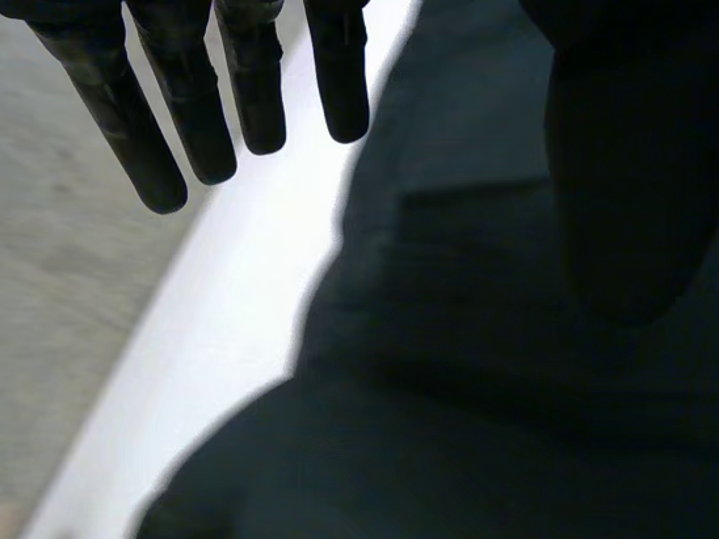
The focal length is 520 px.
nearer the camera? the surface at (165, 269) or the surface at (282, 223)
The surface at (282, 223) is closer to the camera.
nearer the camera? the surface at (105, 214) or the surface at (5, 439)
The surface at (5, 439) is closer to the camera.
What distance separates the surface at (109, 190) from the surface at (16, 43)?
Just about 0.183 m.
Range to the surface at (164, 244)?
It's roughly 0.637 m from the lens.
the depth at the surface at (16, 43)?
0.558 m from the camera.
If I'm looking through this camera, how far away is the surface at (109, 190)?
Roughly 0.602 m.
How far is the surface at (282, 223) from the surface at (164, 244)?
That's roughly 0.275 m.
